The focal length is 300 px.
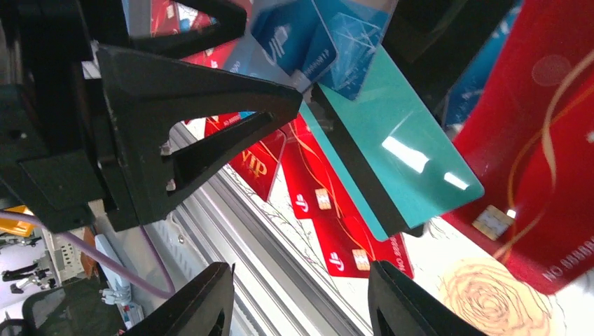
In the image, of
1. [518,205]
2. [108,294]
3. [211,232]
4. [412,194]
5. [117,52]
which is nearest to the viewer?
[117,52]

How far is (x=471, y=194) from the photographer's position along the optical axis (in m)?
0.107

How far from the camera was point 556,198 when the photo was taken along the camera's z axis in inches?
3.57

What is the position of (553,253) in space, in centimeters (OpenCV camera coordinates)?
(8.1, 2.6, 9.5)

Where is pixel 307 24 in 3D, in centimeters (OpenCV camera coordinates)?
(0.4, -6.9, 14.1)

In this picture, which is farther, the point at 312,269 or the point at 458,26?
the point at 312,269

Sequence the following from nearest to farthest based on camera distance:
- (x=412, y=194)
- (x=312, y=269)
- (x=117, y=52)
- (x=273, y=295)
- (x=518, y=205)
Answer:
(x=117, y=52)
(x=518, y=205)
(x=412, y=194)
(x=312, y=269)
(x=273, y=295)

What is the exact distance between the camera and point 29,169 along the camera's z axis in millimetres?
81

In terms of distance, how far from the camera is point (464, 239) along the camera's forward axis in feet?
0.376

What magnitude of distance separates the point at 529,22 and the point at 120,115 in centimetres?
11.9

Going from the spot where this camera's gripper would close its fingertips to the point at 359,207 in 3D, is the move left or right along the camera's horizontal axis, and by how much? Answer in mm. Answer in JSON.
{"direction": "right", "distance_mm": 28}

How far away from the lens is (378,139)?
5.08 inches

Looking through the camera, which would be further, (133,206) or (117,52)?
(133,206)

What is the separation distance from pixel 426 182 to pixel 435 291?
5.0cm

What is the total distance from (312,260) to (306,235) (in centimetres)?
1.5

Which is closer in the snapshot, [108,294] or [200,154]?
[200,154]

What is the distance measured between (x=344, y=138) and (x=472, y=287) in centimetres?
8.1

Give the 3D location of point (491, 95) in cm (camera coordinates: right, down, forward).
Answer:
(6.3, -2.4, 9.7)

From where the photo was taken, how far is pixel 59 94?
3.53 inches

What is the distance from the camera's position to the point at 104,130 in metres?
0.090

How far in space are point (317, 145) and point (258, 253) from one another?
10.7 centimetres

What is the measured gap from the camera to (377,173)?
0.133 meters

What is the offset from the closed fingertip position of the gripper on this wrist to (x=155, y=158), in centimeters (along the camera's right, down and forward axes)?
(-5.1, -3.8, 0.6)

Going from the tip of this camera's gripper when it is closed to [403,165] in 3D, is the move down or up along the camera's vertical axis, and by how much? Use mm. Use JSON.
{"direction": "up", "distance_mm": 36}

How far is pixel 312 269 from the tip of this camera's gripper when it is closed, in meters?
0.092

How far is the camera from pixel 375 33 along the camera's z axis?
119mm
